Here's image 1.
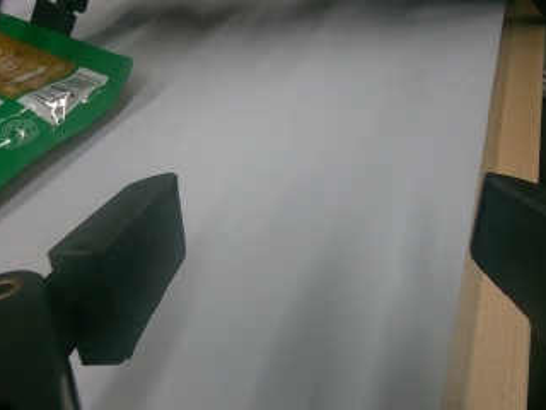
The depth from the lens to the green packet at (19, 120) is 20.8 cm.
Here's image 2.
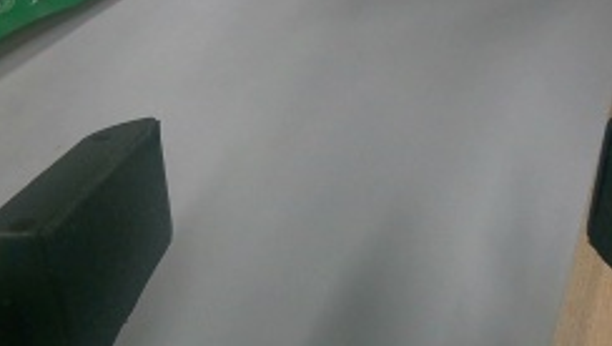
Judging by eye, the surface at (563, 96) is 16.5 cm from the camera.
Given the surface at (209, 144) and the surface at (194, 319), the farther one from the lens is the surface at (209, 144).
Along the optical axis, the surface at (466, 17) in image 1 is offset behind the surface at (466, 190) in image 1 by 7.5 cm.
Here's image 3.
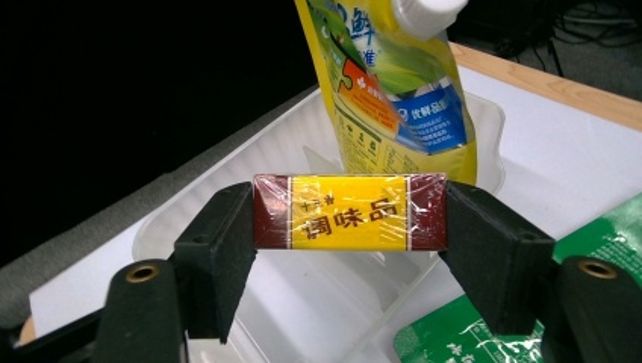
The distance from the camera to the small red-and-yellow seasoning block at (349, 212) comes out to 9.7 cm.
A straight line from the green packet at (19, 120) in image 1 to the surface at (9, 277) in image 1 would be 17.2 cm long.
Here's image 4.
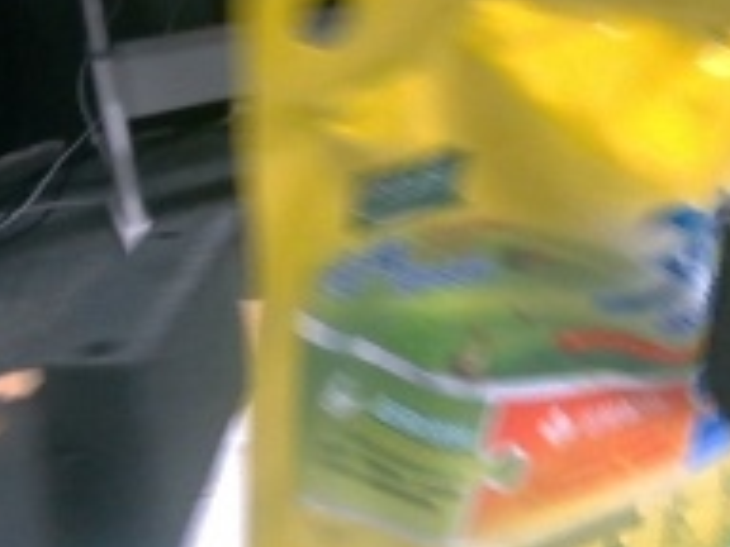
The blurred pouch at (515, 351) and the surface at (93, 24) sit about 154.0 cm from each other.
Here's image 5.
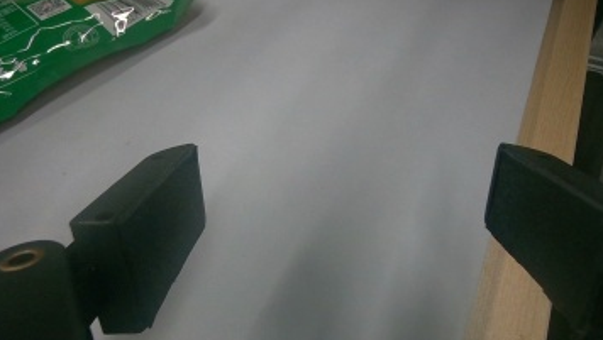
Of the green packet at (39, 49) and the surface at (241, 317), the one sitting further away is the green packet at (39, 49).
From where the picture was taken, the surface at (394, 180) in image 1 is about 15.8 cm away.
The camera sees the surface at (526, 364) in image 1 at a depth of 11.3 cm.
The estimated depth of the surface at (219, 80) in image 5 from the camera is 19.0 cm.
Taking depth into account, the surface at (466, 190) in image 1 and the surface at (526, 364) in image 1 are 6.9 cm apart.
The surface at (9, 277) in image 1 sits 7.0 cm from the camera.
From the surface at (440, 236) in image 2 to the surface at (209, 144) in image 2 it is 7.6 cm.
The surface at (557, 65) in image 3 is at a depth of 129.6 cm.
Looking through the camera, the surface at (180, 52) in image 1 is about 24.6 cm away.
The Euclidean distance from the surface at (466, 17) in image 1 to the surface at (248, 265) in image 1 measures 21.0 cm.
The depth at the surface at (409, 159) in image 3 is 18.4 cm.
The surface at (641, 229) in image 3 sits 23.0 cm from the camera.
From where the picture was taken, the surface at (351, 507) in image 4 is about 14.2 cm away.
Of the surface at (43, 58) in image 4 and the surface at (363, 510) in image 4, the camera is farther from the surface at (43, 58) in image 4.
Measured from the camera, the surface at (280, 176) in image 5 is 15.1 cm away.
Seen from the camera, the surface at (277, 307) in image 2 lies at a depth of 13.7 cm.
